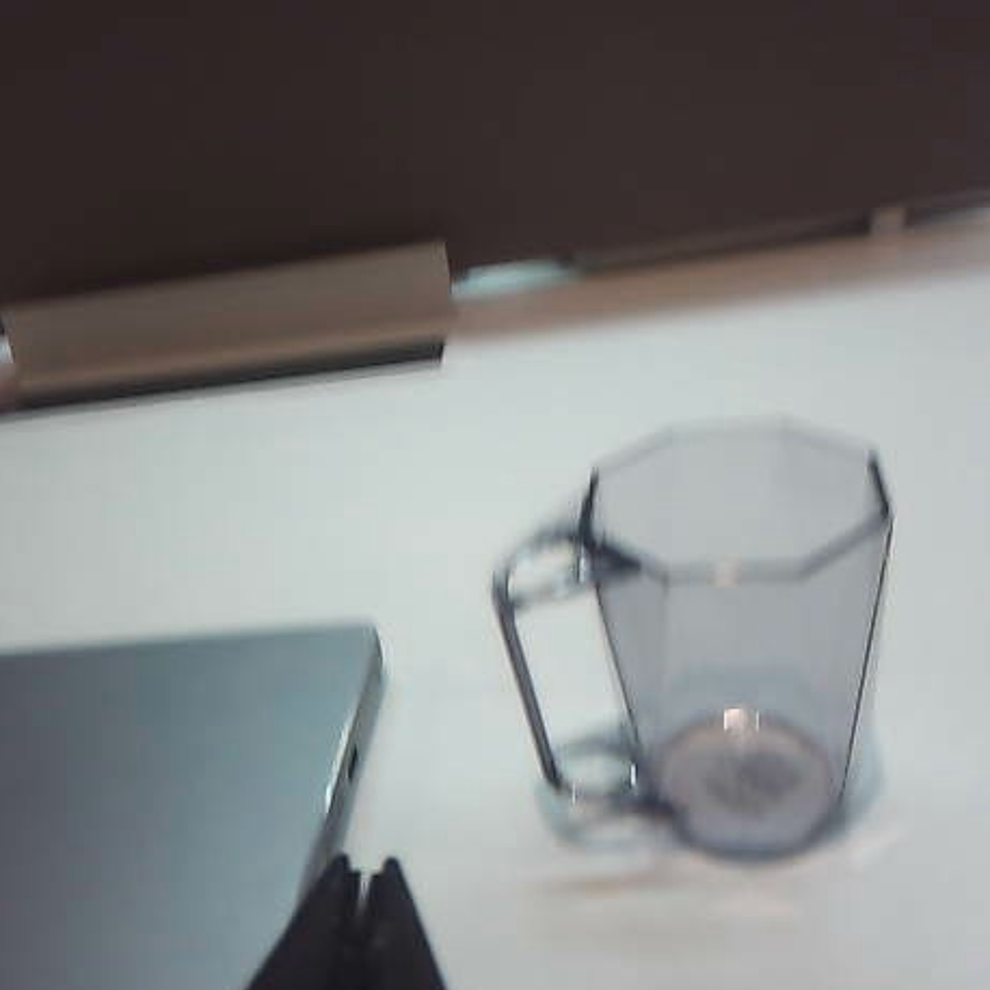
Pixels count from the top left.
from the camera's view, the cup is, relative to the laptop, on the right.
The laptop is the target; the vertical direction the cup needs to travel in the image is down.
